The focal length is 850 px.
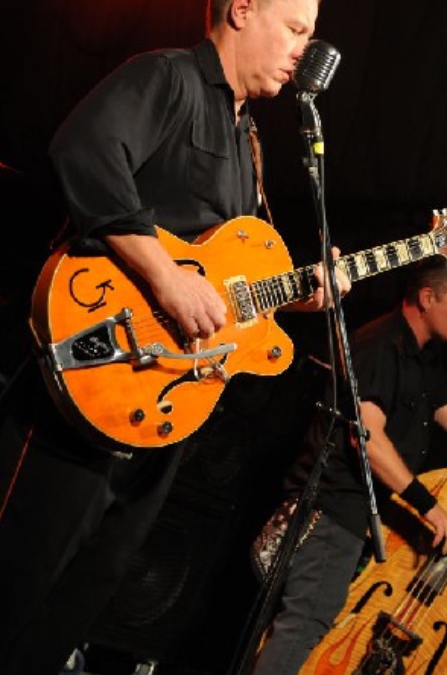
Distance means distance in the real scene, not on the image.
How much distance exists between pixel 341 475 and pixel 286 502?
32 centimetres

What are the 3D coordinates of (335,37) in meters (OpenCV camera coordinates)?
(0.86, -2.30, 6.41)

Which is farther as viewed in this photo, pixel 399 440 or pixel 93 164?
pixel 399 440

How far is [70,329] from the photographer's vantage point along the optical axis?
2129 mm

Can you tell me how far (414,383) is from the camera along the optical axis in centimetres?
431

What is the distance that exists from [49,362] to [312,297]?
0.98 metres

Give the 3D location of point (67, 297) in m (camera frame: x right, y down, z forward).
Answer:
(-0.39, -0.10, 2.14)

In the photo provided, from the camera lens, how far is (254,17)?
2.57m

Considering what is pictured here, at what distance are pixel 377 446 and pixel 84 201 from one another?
2361 mm

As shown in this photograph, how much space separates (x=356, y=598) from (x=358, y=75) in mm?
4243

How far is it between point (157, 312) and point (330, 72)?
83 cm

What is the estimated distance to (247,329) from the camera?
2.57 m

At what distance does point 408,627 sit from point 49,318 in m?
2.64

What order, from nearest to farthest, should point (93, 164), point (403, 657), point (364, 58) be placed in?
1. point (93, 164)
2. point (403, 657)
3. point (364, 58)

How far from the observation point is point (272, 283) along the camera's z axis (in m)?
2.63

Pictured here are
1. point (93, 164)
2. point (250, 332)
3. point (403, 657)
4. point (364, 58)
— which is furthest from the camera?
point (364, 58)

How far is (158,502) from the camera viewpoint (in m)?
2.46

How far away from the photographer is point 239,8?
8.50 feet

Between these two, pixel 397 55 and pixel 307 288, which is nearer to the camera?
pixel 307 288

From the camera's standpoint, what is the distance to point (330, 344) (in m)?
2.33

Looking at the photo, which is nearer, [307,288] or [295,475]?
[307,288]

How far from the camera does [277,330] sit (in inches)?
105

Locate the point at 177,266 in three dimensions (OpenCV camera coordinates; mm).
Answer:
(-124, -189, 2269)
